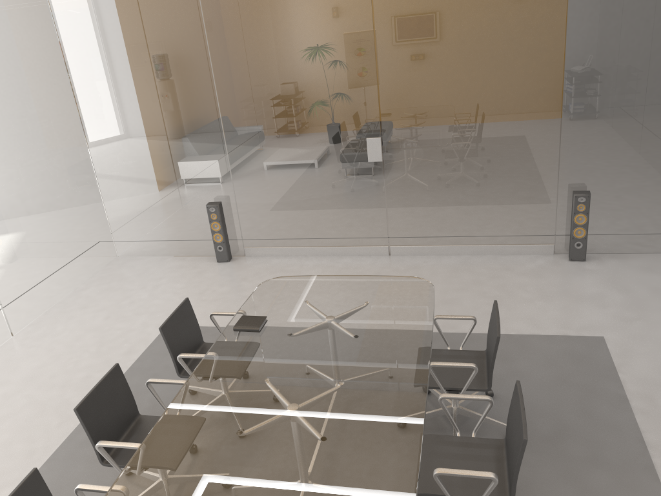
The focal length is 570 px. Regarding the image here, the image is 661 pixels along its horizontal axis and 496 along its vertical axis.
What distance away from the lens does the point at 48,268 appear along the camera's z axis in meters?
6.01

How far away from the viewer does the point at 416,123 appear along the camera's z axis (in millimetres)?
5701

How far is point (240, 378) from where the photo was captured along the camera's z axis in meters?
3.26

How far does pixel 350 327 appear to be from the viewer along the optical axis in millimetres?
3637

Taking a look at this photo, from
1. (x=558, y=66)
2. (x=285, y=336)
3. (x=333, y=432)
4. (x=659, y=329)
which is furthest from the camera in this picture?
(x=558, y=66)

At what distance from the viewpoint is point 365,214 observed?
20.4 ft

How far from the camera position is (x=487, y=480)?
277 centimetres

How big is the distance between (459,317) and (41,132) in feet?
15.5

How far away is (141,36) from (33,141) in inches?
60.7

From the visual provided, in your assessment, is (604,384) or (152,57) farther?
(152,57)

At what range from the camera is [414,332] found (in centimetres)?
350

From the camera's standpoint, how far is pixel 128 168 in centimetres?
663

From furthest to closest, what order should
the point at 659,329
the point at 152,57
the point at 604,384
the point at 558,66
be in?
the point at 152,57 → the point at 558,66 → the point at 659,329 → the point at 604,384

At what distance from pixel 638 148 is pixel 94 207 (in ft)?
19.2

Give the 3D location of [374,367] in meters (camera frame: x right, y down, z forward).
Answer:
(0.25, 0.67, 3.22)

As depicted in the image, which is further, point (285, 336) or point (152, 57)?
point (152, 57)

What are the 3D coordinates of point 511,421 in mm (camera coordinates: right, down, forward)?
(898, 860, 2840)

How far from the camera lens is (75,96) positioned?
6401 mm

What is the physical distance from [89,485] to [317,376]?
1243mm

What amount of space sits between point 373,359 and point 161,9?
4.42 meters

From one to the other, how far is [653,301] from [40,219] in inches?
232

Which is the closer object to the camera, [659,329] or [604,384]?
[604,384]

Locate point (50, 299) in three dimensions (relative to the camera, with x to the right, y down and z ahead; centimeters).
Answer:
(-295, 55, 603)
